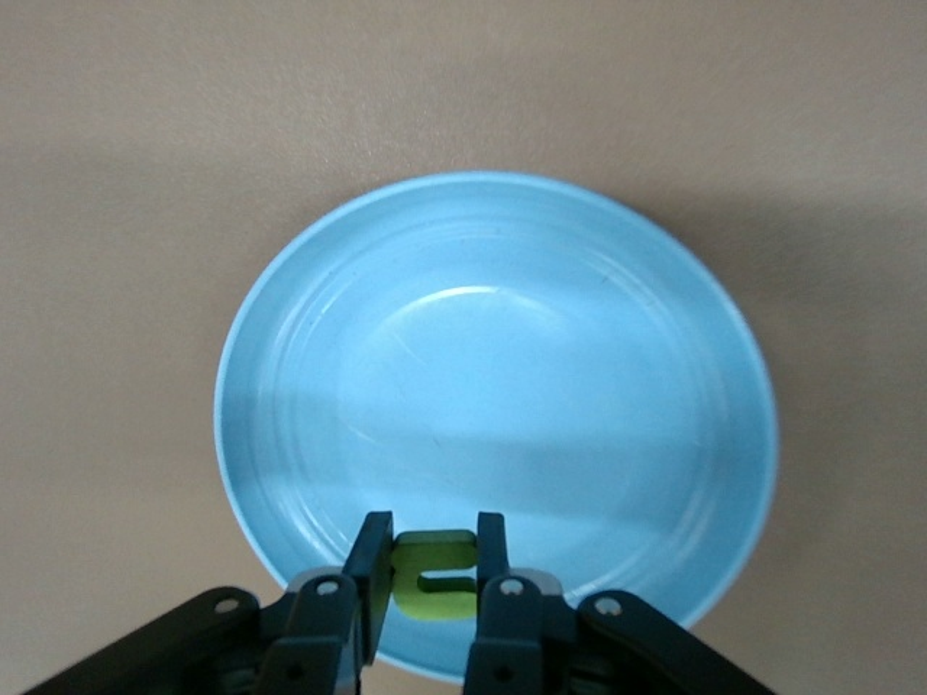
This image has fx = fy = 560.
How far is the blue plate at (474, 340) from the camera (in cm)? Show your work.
True size ≈ 18.8 cm
Opposite edges: (222, 361), (774, 416)
Apparent size = √((774 − 222)² + (416 − 361)²) = 555 px
Depth = focal length × true size ÷ apparent size = 560 × 18.8 ÷ 555 = 19.0 cm
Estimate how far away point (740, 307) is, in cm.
19.9
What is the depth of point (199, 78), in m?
0.201
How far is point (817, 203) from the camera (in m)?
0.187
